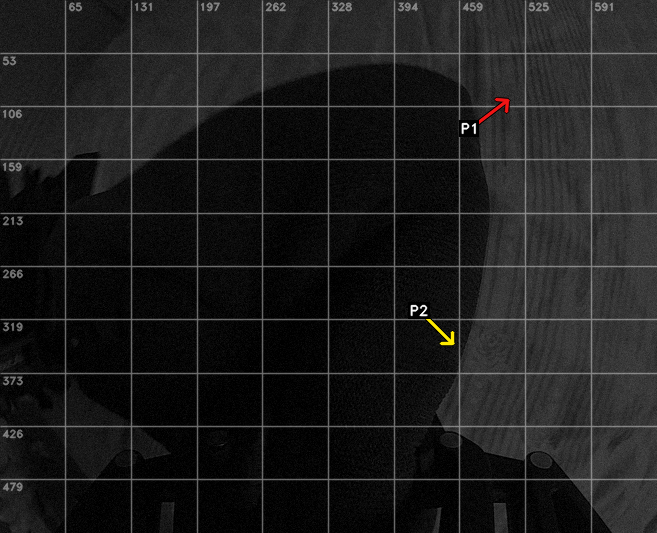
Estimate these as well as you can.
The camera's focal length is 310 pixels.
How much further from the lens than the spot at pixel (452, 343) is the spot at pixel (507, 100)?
8.5 cm

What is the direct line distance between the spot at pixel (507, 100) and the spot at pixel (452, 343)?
18.0 cm

